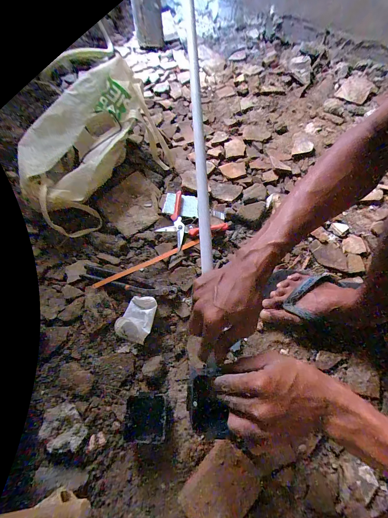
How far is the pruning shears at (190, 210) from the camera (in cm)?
58.7
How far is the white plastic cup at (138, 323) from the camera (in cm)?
48.6
